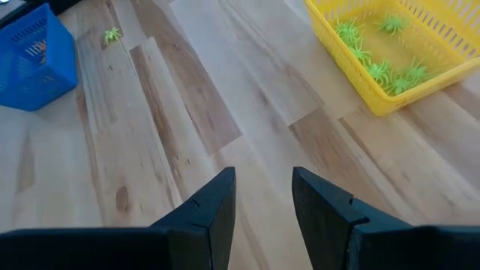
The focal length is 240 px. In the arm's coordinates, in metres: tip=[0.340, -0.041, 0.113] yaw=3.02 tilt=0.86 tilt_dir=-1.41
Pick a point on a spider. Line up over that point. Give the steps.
Spider: pixel (377, 70)
Going straight down, the gripper lands at: (301, 215)
Error right in the picture ≈ 0.087 m
Error up in the picture ≈ 0.130 m
Picture right, in the arm's axes = (cos(yaw), sin(yaw)) = (cos(3.02), sin(3.02)) = (-0.993, 0.121)
Picture up, in the arm's axes = (-sin(yaw), cos(yaw)) = (-0.121, -0.993)
Move = error right × picture right + error up × picture up = 0.087 × (-0.993, 0.121) + 0.130 × (-0.121, -0.993) = (-0.102, -0.119) m
Target = tip + move = (0.340, -0.041) + (-0.102, -0.119) = (0.238, -0.160) m
Length of the move = √((-0.102)² + (-0.119)²) = 0.157 m
Lined up already (within 0.02 m)? 0.157 ≥ 0.02, so no
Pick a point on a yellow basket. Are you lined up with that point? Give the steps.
Yellow basket: pixel (439, 40)
Going straight down, the gripper lands at: (301, 215)
Error right in the picture ≈ 0.146 m
Error up in the picture ≈ 0.154 m
Picture right, in the arm's axes = (cos(yaw), sin(yaw)) = (cos(3.02), sin(3.02)) = (-0.993, 0.121)
Picture up, in the arm's axes = (-sin(yaw), cos(yaw)) = (-0.121, -0.993)
Move = error right × picture right + error up × picture up = 0.146 × (-0.993, 0.121) + 0.154 × (-0.121, -0.993) = (-0.164, -0.135) m
Target = tip + move = (0.340, -0.041) + (-0.164, -0.135) = (0.176, -0.176) m
Length of the move = √((-0.164)² + (-0.135)²) = 0.212 m
Lined up (within 0.02 m)? 0.212 ≥ 0.02, so no
